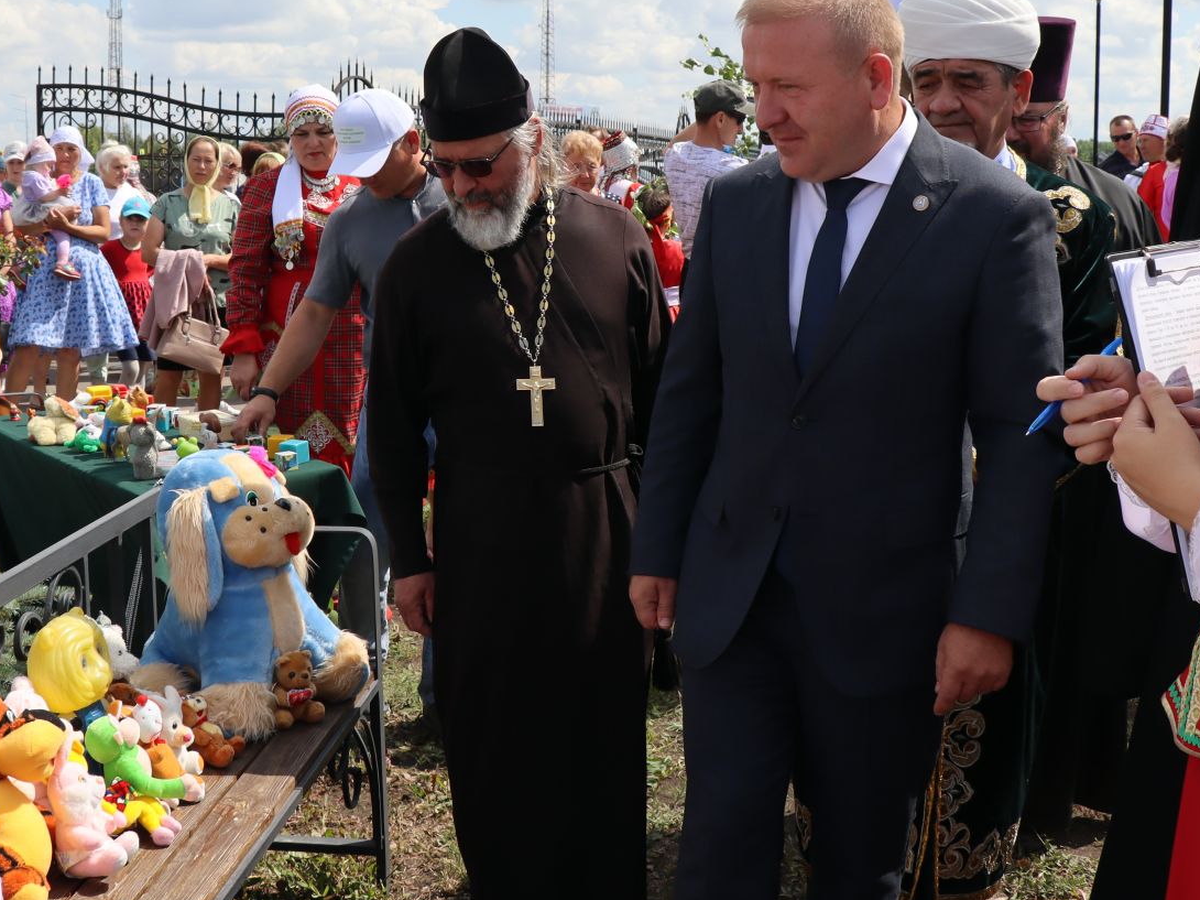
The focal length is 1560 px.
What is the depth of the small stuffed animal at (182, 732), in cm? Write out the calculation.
Opposite edges: (172, 685), (188, 775)
Real size ≈ 22.4 cm
Apparent size = √((188 − 172)² + (775 − 685)²) = 91 px
Distance = focal length × real size / apparent size = 1560 × 22.4 / 91 = 384.0 cm
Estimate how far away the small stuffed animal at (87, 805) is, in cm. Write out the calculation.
Opposite edges: (59, 746), (126, 862)
Real size ≈ 28.3 cm
Apparent size = √((126 − 59)² + (862 − 746)²) = 134 px
Distance = focal length × real size / apparent size = 1560 × 28.3 / 134 = 329.5 cm
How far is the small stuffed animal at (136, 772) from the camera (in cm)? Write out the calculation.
Opposite edges: (87, 725), (178, 828)
Real size ≈ 31.5 cm
Apparent size = √((178 − 87)² + (828 − 725)²) = 137 px
Distance = focal length × real size / apparent size = 1560 × 31.5 / 137 = 358.7 cm
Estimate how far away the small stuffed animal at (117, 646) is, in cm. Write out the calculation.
Opposite edges: (106, 615), (127, 677)
Real size ≈ 17.2 cm
Apparent size = √((127 − 106)² + (677 − 615)²) = 65 px
Distance = focal length × real size / apparent size = 1560 × 17.2 / 65 = 412.8 cm
